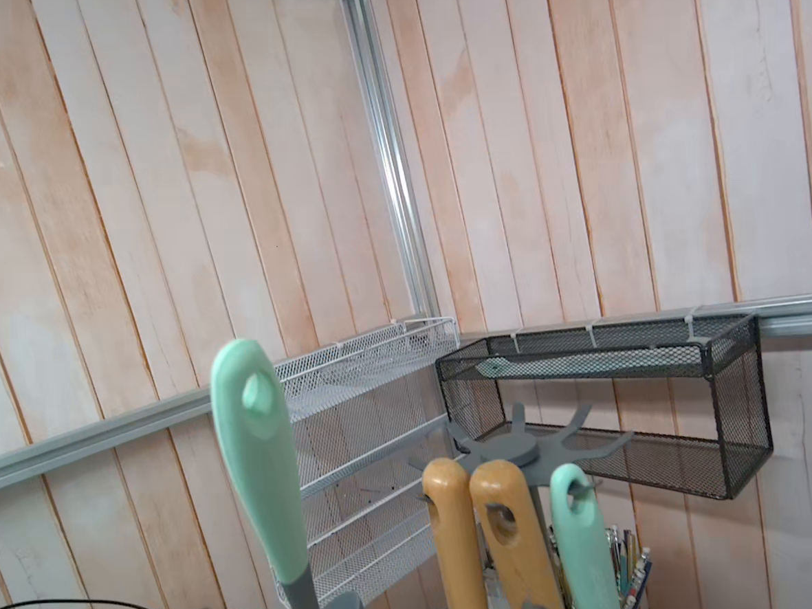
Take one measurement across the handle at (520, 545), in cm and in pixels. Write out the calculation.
True size ≈ 2.1 cm
Opposite edges: (492, 556), (543, 538)
Apparent size = √((543 − 492)² + (556 − 538)²) = 54 px
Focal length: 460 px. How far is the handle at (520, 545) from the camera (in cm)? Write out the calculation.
Distance = focal length × true size ÷ apparent size = 460 × 2.1 ÷ 54 = 17.9 cm
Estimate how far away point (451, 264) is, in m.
0.790
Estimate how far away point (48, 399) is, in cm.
54.7
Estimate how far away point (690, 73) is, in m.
0.469
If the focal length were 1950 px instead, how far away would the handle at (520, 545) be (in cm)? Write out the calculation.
Distance = focal length × true size ÷ apparent size = 1950 × 2.1 ÷ 54 = 75.8 cm
